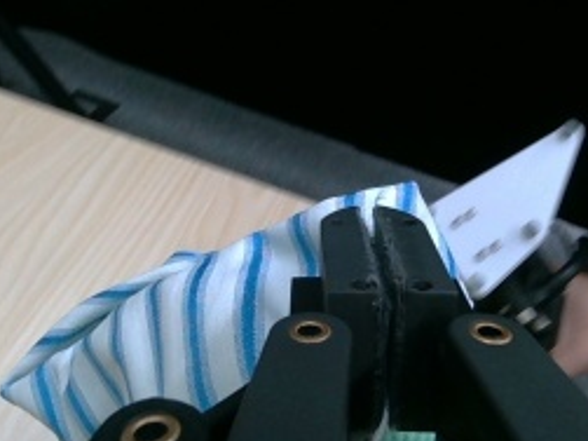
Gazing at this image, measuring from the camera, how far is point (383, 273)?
9.5 centimetres

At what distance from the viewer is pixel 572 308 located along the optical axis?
0.269 meters

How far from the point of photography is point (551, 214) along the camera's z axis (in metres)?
0.212

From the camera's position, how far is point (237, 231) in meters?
0.373

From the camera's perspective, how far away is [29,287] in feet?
0.992

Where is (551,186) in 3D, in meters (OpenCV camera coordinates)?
(0.113, -0.015, 0.216)

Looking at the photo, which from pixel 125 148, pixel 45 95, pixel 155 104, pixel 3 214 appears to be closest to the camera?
pixel 3 214

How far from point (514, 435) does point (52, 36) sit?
158.7 cm

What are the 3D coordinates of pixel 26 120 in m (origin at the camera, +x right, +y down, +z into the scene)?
(-0.208, -0.078, 0.408)

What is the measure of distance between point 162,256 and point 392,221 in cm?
25.5

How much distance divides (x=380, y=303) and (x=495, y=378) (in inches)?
1.08

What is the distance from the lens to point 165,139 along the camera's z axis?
1.344m

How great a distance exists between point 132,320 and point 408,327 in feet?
0.341

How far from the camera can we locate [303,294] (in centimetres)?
9.3

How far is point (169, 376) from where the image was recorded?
14.4 centimetres

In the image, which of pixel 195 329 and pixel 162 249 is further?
pixel 162 249

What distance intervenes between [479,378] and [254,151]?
133.3 centimetres

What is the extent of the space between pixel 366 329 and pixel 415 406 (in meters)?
0.016

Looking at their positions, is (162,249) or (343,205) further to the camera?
(162,249)

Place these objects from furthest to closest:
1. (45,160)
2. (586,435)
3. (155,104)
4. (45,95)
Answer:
(155,104), (45,95), (45,160), (586,435)

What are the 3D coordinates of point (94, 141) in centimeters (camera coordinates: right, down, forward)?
(-15.6, -6.2, 40.8)

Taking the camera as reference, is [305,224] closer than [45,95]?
Yes

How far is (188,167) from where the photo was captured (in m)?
0.411
